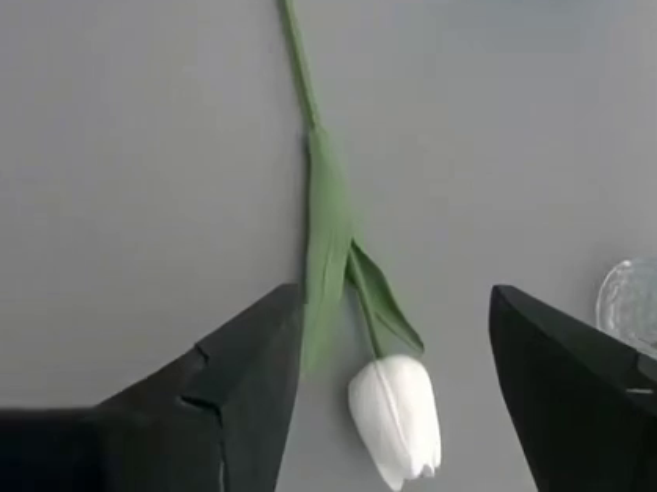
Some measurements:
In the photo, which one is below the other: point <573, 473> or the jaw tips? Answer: point <573, 473>
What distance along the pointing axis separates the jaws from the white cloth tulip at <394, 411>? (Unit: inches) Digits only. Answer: 2.1
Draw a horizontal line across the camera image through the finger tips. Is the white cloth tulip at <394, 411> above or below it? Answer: below
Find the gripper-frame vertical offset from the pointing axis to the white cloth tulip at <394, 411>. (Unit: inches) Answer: 3.1 down
